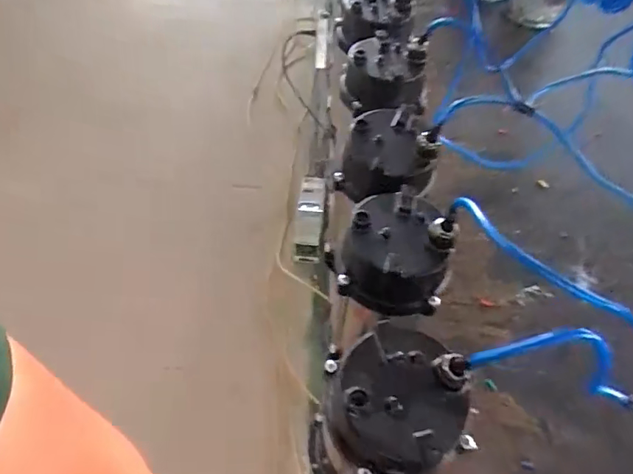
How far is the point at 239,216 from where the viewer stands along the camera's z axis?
183.3 cm

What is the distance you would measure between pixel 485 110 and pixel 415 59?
248 mm

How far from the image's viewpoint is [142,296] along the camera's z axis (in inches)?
68.77

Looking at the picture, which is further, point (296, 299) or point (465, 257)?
point (296, 299)

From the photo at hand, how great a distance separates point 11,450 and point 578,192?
0.871 meters

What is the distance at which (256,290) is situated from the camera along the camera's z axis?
1.546 metres

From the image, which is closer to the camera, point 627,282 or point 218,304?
point 627,282

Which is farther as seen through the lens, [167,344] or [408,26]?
[167,344]

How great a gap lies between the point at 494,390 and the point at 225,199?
136.1 cm

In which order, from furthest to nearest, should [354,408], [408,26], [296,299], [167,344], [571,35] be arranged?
1. [167,344]
2. [296,299]
3. [571,35]
4. [408,26]
5. [354,408]

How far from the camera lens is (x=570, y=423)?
0.623m

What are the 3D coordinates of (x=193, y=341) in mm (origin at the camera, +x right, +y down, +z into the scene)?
(-416, 353, 1617)

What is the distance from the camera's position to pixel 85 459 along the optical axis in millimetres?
267

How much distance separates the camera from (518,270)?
29.04 inches

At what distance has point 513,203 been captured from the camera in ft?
2.882

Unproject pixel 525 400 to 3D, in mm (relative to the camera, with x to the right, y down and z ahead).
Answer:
(281, 220, 654)

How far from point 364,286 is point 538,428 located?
0.339 metres

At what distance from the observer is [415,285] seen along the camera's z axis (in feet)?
1.582

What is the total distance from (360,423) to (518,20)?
1141 mm

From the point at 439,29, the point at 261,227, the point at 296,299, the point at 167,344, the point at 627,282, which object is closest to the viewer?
the point at 439,29

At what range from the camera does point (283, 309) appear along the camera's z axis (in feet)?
4.860

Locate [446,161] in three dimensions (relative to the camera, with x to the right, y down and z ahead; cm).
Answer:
(23.5, -13.8, 86.8)

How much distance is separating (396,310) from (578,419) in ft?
1.033
